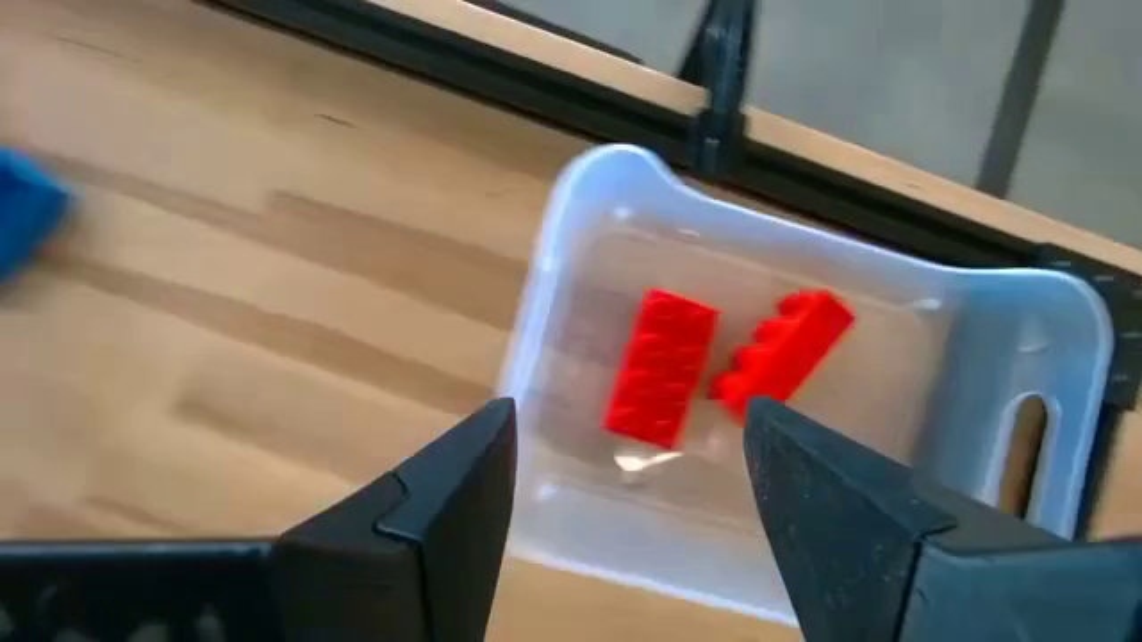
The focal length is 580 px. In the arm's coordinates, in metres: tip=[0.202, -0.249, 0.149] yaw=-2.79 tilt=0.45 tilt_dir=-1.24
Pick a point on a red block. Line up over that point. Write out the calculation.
Red block: pixel (675, 321)
Spot straight below the gripper: (601, 391)
Gap right in the image ~ 0.029 m
Gap up in the image ~ 0.031 m
Image right, in the arm's axes = (cos(yaw), sin(yaw)) = (cos(-2.79), sin(-2.79)) = (-0.939, -0.344)
Image up, in the arm's axes = (-sin(yaw), cos(yaw)) = (0.344, -0.939)
Move = gap right * image right + gap up * image up = 0.029 * (-0.939, -0.344) + 0.031 * (0.344, -0.939) = (-0.017, -0.039) m
Goal = tip + move = (0.202, -0.249) + (-0.017, -0.039) = (0.185, -0.288) m
Length of the move = sqrt((-0.017)**2 + (-0.039)**2) = 0.043 m
Already lined up (within 0.02 m)? 0.043 >= 0.02, so no
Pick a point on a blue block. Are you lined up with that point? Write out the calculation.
Blue block: pixel (33, 197)
Spot straight below the gripper: (601, 391)
Gap right in the image ~ -0.241 m
Gap up in the image ~ 0.082 m
Image right, in the arm's axes = (cos(yaw), sin(yaw)) = (cos(-2.79), sin(-2.79)) = (-0.939, -0.344)
Image up, in the arm's axes = (-sin(yaw), cos(yaw)) = (0.344, -0.939)
Move = gap right * image right + gap up * image up = -0.241 * (-0.939, -0.344) + 0.082 * (0.344, -0.939) = (0.255, 0.006) m
Goal = tip + move = (0.202, -0.249) + (0.255, 0.006) = (0.457, -0.243) m
Length of the move = sqrt(0.255**2 + 0.006**2) = 0.255 m
Lined up (within 0.02 m)? 0.255 >= 0.02, so no
